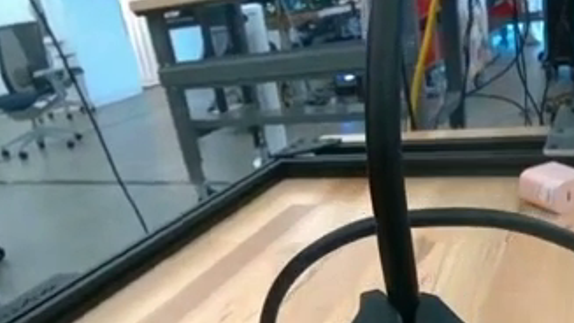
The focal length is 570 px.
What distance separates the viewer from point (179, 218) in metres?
0.502

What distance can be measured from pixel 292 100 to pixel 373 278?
280.9cm

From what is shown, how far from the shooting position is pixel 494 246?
1.179 feet

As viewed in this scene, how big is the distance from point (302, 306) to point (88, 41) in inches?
208.60

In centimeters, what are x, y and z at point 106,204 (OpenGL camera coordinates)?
(-96.9, -24.3, -321.4)

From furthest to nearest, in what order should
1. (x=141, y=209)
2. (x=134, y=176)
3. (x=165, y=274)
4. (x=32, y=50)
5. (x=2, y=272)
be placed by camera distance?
(x=32, y=50) > (x=134, y=176) > (x=141, y=209) > (x=2, y=272) > (x=165, y=274)

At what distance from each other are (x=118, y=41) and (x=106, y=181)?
6.982ft

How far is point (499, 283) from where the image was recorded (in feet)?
1.032

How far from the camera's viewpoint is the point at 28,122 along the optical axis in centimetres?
515.6

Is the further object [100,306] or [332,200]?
[332,200]

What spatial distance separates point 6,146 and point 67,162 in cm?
82.0

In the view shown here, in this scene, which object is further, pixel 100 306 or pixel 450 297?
pixel 100 306

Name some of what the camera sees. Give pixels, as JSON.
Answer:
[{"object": "thin black cable", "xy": [385, 134]}]

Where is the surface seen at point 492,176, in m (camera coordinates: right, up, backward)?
(0.183, -0.013, -0.490)

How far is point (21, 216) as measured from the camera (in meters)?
3.334

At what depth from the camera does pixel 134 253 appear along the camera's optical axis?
1.460ft

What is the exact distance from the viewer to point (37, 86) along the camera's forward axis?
16.562 feet

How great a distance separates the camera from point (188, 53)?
307.7cm
